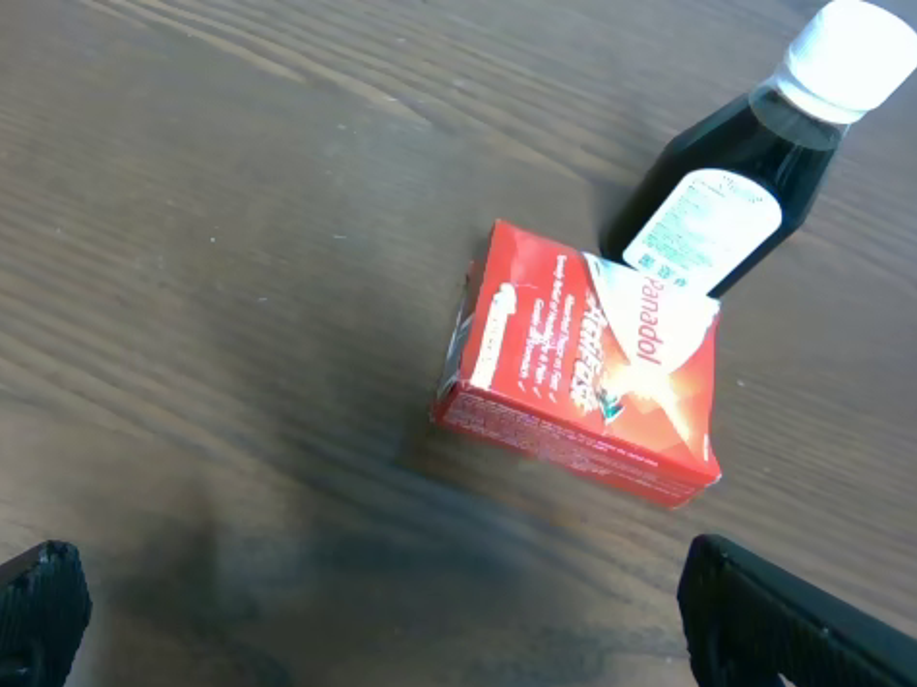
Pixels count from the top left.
- fingertip-to-white cap at pixel x=856, y=51 distance: 197 millimetres
- fingertip-to-red Panadol box at pixel x=577, y=384 distance: 120 millimetres
